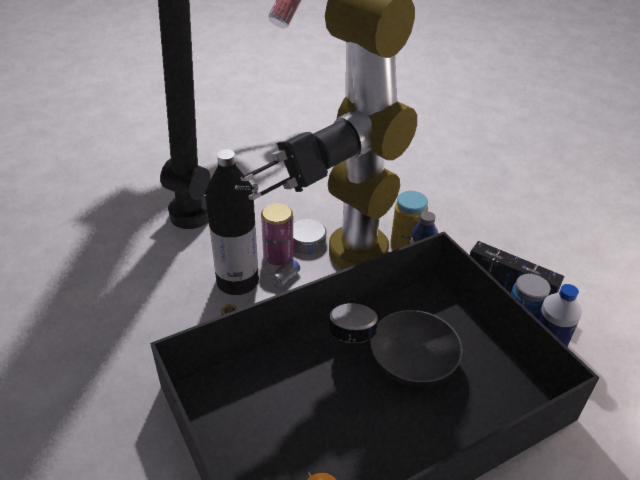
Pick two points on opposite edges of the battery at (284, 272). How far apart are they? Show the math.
Actual span ≈ 6.9 cm
Edges: (272, 283), (297, 262)
Span in the image = √((297 - 272)² + (283 - 262)²) = 33 px
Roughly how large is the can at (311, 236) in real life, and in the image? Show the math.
Actual span ≈ 7.1 cm
Edges: (293, 236), (326, 236)
Span in the image = 326 - 293 = 33 px
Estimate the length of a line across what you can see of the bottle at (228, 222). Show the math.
Actual span ≈ 8.5 cm
Edges: (209, 225), (254, 219)
Span in the image = √((254 - 209)² + (225 - 219)²) = 45 px
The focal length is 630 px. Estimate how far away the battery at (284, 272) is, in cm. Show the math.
Depth = focal length · actual span / span in the image = 630 · 6.9 / 33 = 131.7 cm
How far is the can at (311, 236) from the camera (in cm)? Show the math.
Depth = focal length · actual span / span in the image = 630 · 7.1 / 33 = 135.5 cm
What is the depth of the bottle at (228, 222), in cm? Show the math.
Depth = focal length · actual span / span in the image = 630 · 8.5 / 45 = 119.0 cm
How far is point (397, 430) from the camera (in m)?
1.049
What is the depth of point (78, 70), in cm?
198.9
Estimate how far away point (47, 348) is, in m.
1.166
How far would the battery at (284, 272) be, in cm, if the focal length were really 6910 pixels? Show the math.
Depth = focal length · actual span / span in the image = 6910 · 6.9 / 33 = 1444.8 cm
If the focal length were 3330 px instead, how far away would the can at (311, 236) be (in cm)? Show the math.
Depth = focal length · actual span / span in the image = 3330 · 7.1 / 33 = 716.5 cm
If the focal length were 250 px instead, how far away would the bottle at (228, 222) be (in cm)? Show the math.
Depth = focal length · actual span / span in the image = 250 · 8.5 / 45 = 47.2 cm
